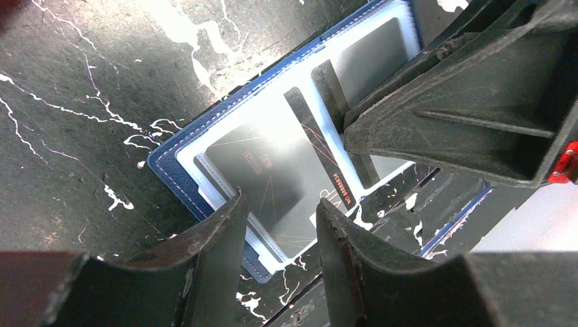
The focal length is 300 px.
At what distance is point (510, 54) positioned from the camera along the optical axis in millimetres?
108

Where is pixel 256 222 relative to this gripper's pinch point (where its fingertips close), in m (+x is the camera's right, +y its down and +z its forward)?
(-0.013, 0.014, 0.018)

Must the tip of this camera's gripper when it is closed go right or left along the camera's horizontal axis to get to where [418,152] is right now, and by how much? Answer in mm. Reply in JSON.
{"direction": "right", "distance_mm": 65}

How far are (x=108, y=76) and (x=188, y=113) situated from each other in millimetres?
34

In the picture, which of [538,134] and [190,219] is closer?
[538,134]

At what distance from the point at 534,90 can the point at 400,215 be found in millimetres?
135

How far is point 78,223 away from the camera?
0.13 meters

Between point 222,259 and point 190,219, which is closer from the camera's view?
point 222,259

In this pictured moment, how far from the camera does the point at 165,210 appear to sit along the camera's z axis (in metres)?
0.14

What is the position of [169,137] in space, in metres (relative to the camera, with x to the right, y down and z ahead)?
(-0.052, -0.013, 0.134)

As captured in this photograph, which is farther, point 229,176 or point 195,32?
point 229,176

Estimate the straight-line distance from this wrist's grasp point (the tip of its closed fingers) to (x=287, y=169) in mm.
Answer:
21

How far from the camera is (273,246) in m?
0.18

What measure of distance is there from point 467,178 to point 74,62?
11.10 inches

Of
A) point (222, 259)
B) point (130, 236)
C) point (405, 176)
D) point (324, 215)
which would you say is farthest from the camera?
point (405, 176)

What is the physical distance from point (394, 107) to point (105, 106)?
0.12 metres

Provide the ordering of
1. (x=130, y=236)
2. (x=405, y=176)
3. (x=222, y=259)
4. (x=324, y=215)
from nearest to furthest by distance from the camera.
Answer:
(x=222, y=259), (x=324, y=215), (x=130, y=236), (x=405, y=176)

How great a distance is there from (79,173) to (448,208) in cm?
26.7

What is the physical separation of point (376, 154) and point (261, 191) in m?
0.06

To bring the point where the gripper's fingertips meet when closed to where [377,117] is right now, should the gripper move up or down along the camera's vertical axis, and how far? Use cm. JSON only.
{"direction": "up", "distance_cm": 4.0}

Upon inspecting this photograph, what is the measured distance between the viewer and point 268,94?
14.5cm

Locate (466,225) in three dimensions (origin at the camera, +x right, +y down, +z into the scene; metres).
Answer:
(0.172, 0.056, 0.275)

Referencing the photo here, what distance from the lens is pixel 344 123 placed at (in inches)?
6.15

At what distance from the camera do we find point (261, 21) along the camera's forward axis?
13.4 centimetres

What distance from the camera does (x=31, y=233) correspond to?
0.400 ft

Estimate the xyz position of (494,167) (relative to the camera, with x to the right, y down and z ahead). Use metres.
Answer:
(0.092, 0.000, 0.127)

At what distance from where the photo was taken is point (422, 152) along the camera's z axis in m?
0.14
